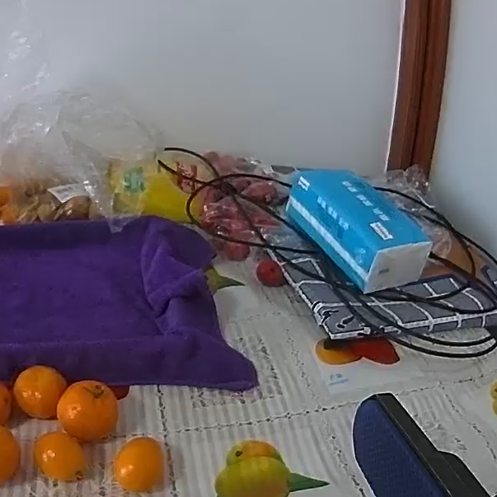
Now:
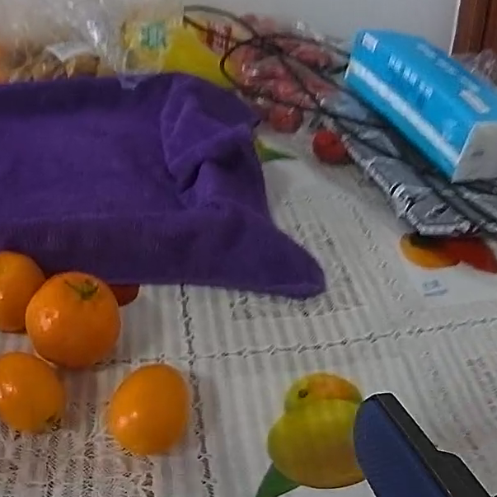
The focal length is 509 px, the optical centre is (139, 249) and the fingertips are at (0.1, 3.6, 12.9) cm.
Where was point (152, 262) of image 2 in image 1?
[137, 372]
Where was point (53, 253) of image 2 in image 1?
[70, 367]
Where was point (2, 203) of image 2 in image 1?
[24, 327]
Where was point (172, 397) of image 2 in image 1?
[154, 456]
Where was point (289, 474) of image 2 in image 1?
out of view
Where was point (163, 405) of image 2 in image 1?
[148, 461]
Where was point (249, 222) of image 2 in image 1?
[203, 343]
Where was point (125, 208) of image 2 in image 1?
[117, 334]
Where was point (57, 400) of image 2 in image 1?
[81, 461]
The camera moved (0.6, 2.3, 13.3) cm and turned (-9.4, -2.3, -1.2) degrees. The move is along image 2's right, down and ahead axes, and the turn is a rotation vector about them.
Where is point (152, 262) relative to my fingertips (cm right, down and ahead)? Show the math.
In image 1: (137, 372)
Lens distortion: too large to triangulate
Depth by eye ≈ 27.0 cm
Right of the camera = (x - centre x) * depth / focal length = (152 - 139) * 27.0 / 509 = 0.7 cm
Down from the camera = (y - centre y) * depth / focal length = (262 - 249) * 27.0 / 509 = 0.7 cm
Offset = (right, down, depth) - fingertips = (0.7, 0.7, 27.0) - (0.1, 3.6, 12.9) = (0.6, -2.9, 14.1) cm
Is that point where the fingertips would close? no
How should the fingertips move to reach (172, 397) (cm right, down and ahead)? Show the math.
In image 1: (154, 456)
Lens distortion: too large to triangulate
Depth by eye ≈ 19.5 cm
Right of the camera ≈ 1.3 cm
Down from the camera ≈ 5.9 cm
Offset = (right, down, depth) - fingertips = (1.3, 5.9, 19.5) - (0.1, 3.6, 12.9) = (1.2, 2.3, 6.6) cm
Is that point where the fingertips would close? no
